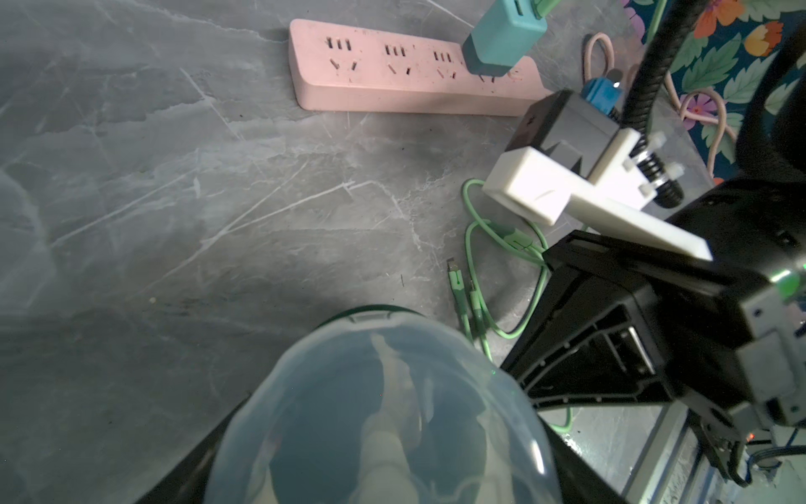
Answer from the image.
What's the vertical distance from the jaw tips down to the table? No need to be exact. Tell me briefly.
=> The fingertips are 84 millimeters off the table.
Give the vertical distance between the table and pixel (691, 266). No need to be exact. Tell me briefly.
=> Measured up from the table, pixel (691, 266) is at 125 millimeters.
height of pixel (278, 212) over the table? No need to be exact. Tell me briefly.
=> Relative to the table, the height of pixel (278, 212) is 0 millimeters.
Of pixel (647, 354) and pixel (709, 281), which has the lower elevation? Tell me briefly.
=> The one that's lower is pixel (647, 354).
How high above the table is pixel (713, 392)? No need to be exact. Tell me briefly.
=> Relative to the table, the height of pixel (713, 392) is 117 millimeters.
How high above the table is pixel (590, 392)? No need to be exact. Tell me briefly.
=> Measured up from the table, pixel (590, 392) is at 78 millimeters.
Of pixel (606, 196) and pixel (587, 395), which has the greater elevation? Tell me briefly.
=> The one that's higher is pixel (606, 196).
